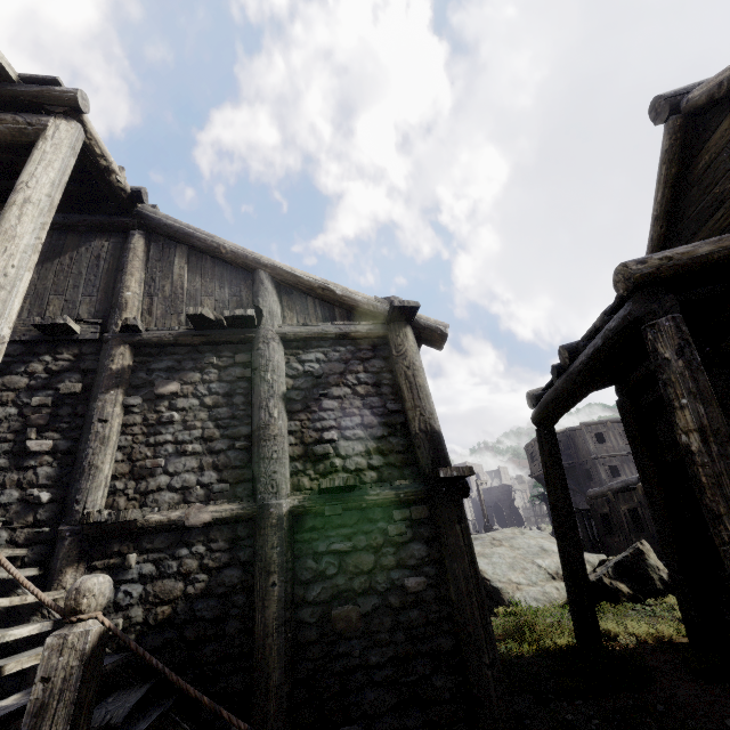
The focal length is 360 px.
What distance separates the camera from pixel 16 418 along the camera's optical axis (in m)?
5.25

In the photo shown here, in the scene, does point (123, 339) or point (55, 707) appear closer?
point (55, 707)

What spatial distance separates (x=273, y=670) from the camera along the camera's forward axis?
13.4 ft

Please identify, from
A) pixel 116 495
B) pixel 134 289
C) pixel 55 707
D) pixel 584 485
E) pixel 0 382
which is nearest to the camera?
pixel 55 707

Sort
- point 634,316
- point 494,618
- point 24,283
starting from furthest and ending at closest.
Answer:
point 494,618
point 634,316
point 24,283

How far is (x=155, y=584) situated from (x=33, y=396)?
3.37 m

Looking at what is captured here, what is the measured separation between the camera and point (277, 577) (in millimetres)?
4520

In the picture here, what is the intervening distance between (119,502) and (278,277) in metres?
4.39

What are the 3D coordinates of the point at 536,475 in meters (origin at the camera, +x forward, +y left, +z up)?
(34.56, -16.26, -10.42)

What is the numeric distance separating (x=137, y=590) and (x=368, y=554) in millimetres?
2869

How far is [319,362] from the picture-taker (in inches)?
248

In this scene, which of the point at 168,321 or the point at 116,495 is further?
the point at 168,321

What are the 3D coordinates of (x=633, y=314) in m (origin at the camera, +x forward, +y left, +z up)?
(4.56, -3.35, 0.63)

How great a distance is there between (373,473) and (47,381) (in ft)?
16.9

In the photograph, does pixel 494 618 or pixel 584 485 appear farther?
pixel 584 485

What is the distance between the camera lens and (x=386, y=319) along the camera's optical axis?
267 inches

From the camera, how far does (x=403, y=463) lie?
5582mm

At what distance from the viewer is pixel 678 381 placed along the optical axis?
400cm

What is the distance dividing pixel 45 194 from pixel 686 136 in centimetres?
939

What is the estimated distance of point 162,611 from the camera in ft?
14.4

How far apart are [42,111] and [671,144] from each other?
32.6 feet

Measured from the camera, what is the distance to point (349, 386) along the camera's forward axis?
20.0 feet

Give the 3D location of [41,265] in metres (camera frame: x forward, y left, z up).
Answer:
(6.51, 5.77, 1.78)
